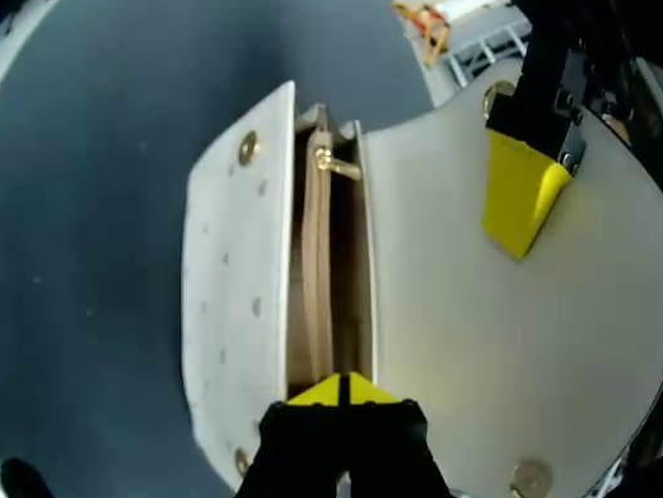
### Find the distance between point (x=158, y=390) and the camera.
Around 149 mm.

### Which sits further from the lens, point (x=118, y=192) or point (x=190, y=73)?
Point (x=190, y=73) is the farther one.

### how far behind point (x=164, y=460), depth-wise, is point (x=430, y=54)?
Point (x=430, y=54) is farther by 2072 mm.

